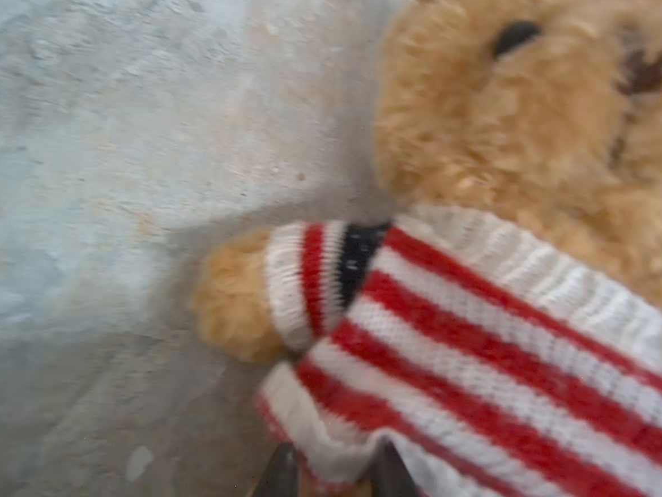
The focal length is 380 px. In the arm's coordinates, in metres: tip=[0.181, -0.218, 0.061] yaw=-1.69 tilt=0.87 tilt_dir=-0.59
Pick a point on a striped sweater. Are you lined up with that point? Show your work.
Striped sweater: at (580, 441)
Spot straight below the gripper: (329, 461)
Offset right in the picture ≈ 0.049 m
Offset up in the picture ≈ 0.004 m
Picture right, in the arm's axes = (cos(yaw), sin(yaw)) = (cos(-1.69), sin(-1.69)) = (-0.119, -0.993)
Picture up, in the arm's axes = (-sin(yaw), cos(yaw)) = (0.993, -0.119)
Move = offset right × picture right + offset up × picture up = 0.049 × (-0.119, -0.993) + 0.004 × (0.993, -0.119) = (-0.002, -0.049) m
Goal = tip + move = (0.181, -0.218) + (-0.002, -0.049) = (0.179, -0.267) m
Distance to move = √((-0.002)² + (-0.049)²) = 0.049 m
Lined up (within 0.02 m)? 0.049 ≥ 0.02, so no
